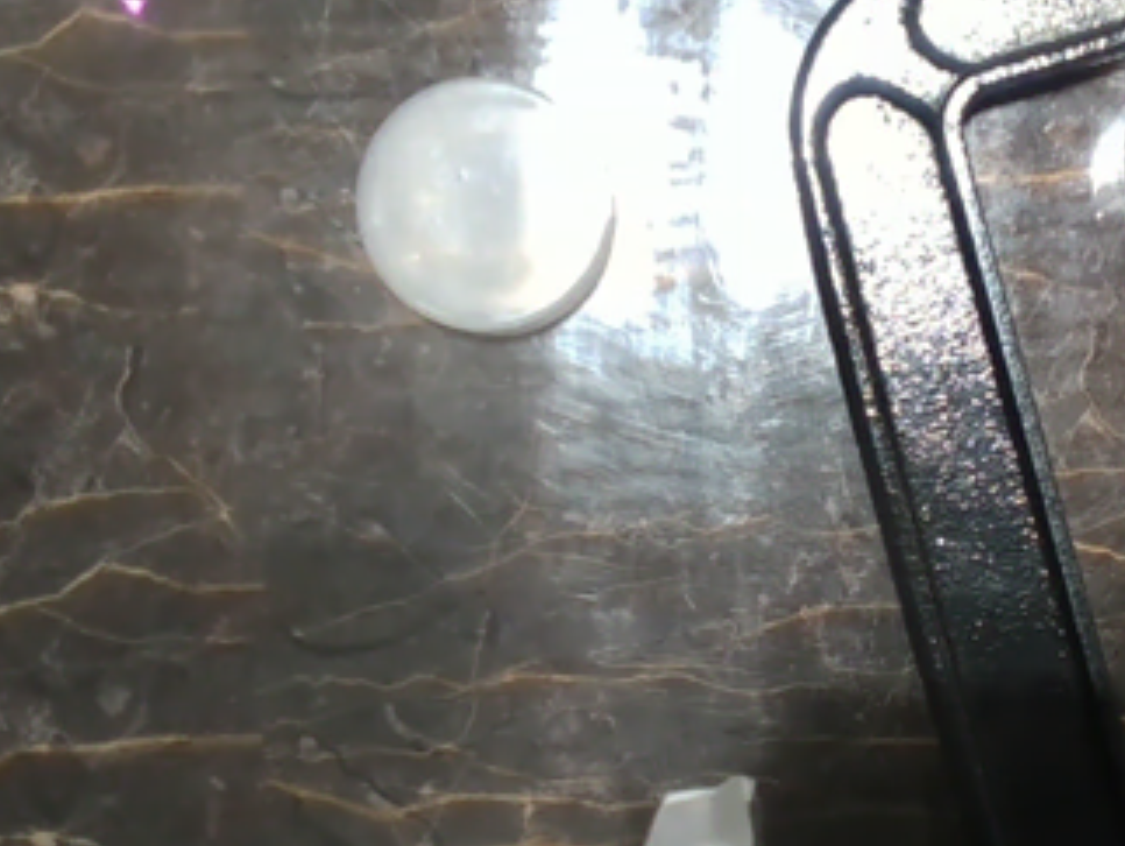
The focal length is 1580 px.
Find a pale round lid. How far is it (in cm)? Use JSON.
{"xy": [483, 187], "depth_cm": 40.6}
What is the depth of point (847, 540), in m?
0.42
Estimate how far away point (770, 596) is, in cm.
42.6
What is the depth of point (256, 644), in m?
0.43
